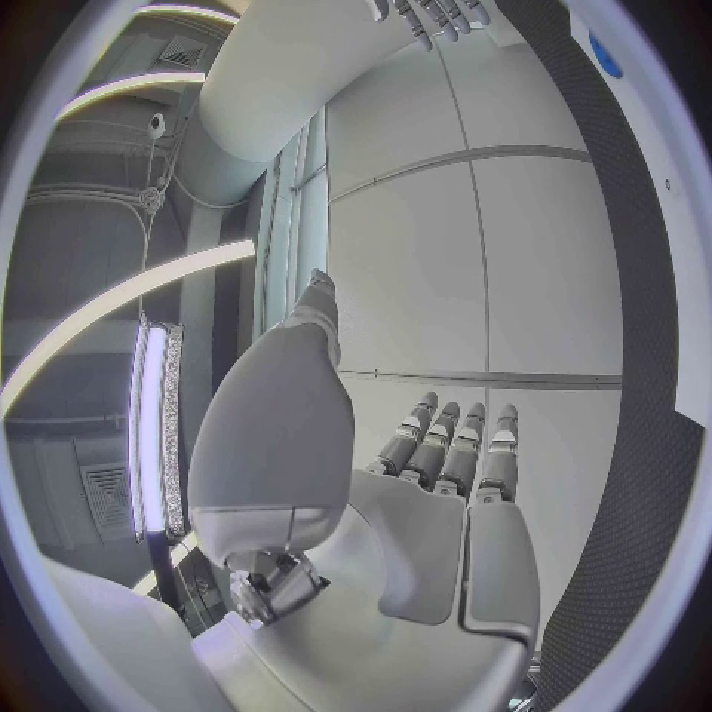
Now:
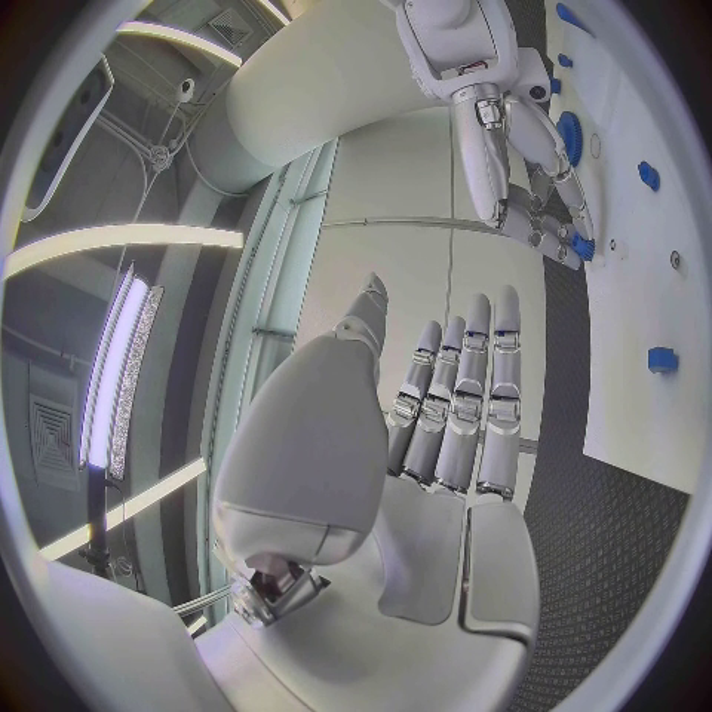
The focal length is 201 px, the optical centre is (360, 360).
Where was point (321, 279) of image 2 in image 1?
[342, 256]
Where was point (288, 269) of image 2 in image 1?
[305, 257]
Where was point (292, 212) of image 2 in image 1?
[296, 200]
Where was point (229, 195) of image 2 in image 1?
[229, 206]
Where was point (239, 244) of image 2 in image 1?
[251, 250]
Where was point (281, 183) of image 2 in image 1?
[277, 175]
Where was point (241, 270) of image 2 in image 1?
[258, 277]
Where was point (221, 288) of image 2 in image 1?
[244, 299]
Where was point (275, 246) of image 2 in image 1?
[287, 240]
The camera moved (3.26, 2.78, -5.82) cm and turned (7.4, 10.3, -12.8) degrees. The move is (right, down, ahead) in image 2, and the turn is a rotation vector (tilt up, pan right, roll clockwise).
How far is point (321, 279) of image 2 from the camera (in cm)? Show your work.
In image 1: (342, 256)
Lens distortion: too large to triangulate
Depth ≈ 126.9 cm
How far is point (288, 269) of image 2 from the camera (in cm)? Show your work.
In image 1: (305, 257)
Lens distortion: too large to triangulate
Depth ≈ 197.9 cm
